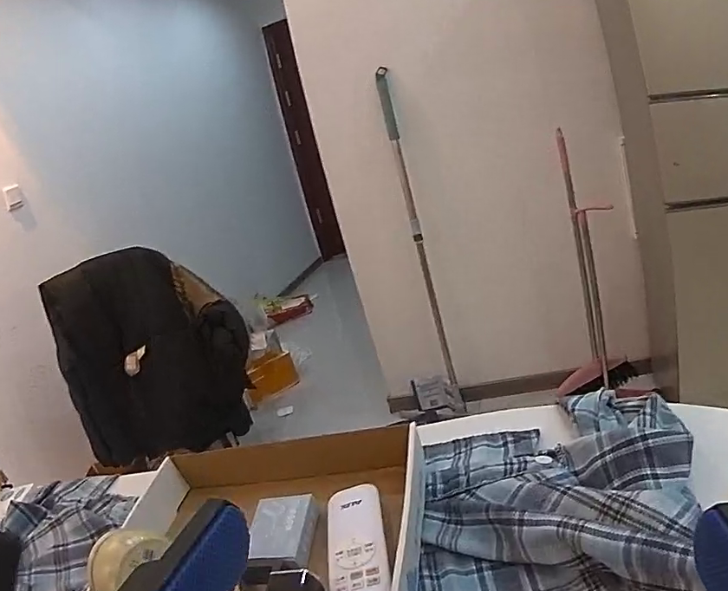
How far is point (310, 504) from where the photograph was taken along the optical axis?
37.8 cm

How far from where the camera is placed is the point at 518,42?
142.8 centimetres

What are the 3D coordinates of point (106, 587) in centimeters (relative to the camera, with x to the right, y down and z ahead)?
(-18.3, 18.3, 28.7)

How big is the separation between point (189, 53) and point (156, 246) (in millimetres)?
1422

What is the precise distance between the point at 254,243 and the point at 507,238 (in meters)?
2.431

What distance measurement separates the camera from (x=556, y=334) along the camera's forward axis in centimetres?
169.3

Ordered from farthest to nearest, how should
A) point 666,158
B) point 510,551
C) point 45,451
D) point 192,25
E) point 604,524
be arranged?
point 192,25 > point 45,451 > point 666,158 > point 510,551 > point 604,524

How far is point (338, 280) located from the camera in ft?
13.102

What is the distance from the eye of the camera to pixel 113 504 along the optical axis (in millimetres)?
464

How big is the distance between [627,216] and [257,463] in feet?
4.745

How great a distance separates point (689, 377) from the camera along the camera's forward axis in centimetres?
115.5

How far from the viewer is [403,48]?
5.040 feet

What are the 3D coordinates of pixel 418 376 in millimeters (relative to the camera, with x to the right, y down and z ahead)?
(194, 292, 1904)

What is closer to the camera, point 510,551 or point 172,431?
point 510,551

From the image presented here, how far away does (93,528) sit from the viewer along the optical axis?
421 millimetres

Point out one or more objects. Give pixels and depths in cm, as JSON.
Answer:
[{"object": "cardboard box", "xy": [405, 553], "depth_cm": 28.1}, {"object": "draped chair", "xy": [140, 353], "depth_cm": 150.6}]

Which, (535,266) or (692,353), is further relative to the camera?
(535,266)

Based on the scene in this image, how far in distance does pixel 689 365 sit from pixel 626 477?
1.065 meters
